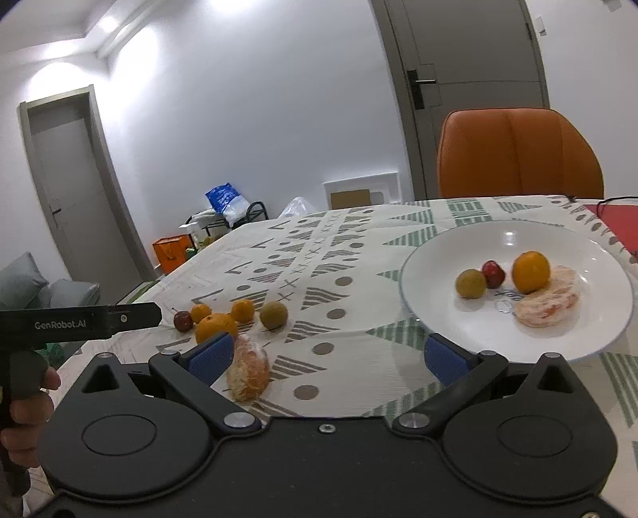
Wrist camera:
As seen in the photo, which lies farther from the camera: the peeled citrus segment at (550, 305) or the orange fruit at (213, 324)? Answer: the orange fruit
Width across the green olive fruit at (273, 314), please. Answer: 28 mm
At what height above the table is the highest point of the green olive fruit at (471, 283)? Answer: 26 mm
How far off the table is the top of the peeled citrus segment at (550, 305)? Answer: 25 mm
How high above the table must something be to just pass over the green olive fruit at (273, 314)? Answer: 19 mm
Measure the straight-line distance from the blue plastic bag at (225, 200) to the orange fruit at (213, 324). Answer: 1821 mm
